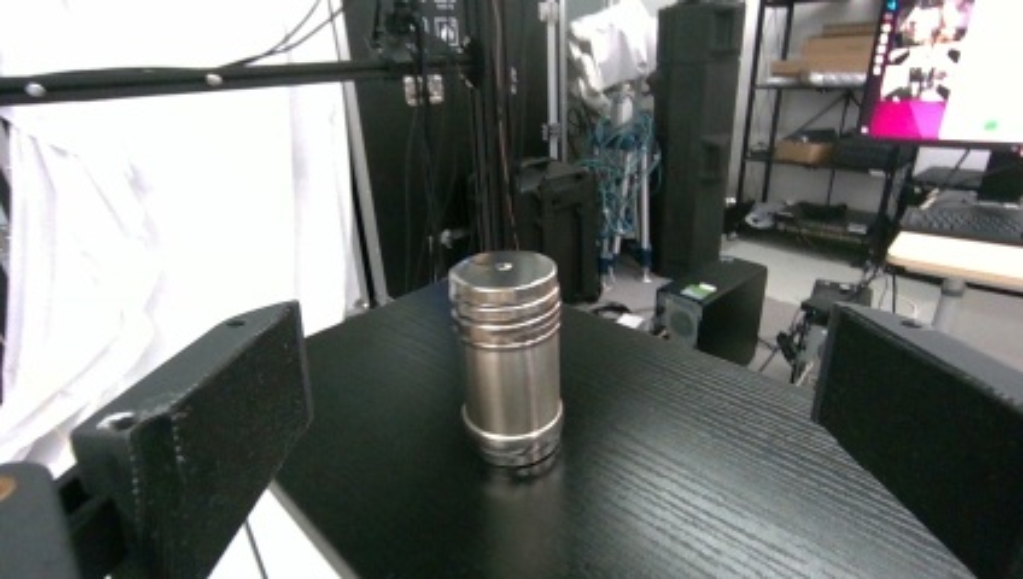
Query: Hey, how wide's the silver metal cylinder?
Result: Roughly 37 mm.
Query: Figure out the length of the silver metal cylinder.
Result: My estimate is 86 mm.
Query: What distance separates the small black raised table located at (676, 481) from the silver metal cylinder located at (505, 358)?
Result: My estimate is 83 mm.
